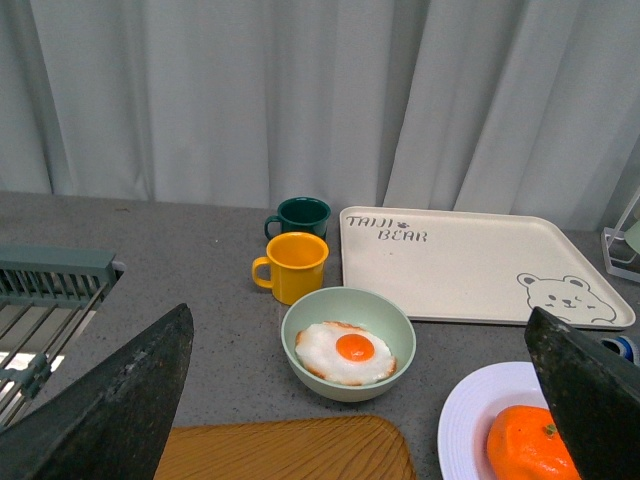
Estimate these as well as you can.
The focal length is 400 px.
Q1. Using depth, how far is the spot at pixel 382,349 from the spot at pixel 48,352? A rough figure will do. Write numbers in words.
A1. four hundred twelve millimetres

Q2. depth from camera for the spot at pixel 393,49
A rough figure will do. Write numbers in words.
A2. five hundred seventy-eight millimetres

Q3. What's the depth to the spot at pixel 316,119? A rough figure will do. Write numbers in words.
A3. six hundred thirty-six millimetres

